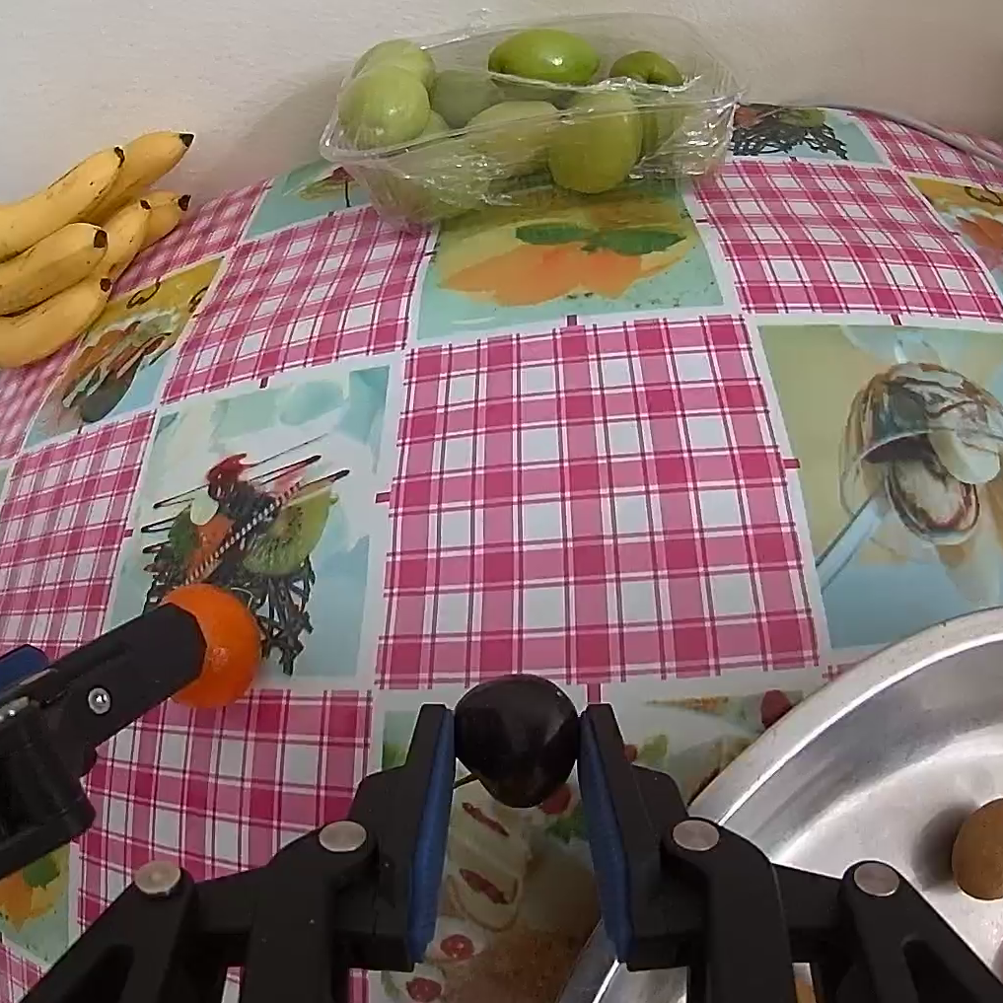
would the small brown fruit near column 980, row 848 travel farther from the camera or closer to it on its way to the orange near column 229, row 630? Farther.
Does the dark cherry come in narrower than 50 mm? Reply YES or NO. YES.
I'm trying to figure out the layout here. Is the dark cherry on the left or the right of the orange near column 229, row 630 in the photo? Right.
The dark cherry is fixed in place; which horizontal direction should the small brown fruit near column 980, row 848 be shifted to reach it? Left.
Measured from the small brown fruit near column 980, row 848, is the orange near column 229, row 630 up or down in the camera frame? Up.
